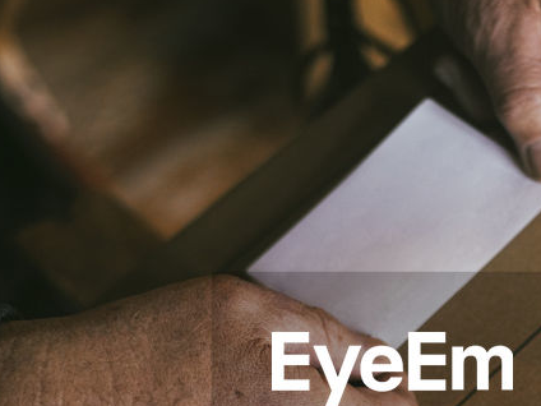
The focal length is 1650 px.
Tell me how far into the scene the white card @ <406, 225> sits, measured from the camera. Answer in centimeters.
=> 66.3
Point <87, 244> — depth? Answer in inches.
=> 39.2
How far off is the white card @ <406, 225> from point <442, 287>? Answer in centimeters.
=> 3.4
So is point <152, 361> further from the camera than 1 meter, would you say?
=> No.
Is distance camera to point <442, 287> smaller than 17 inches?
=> No.
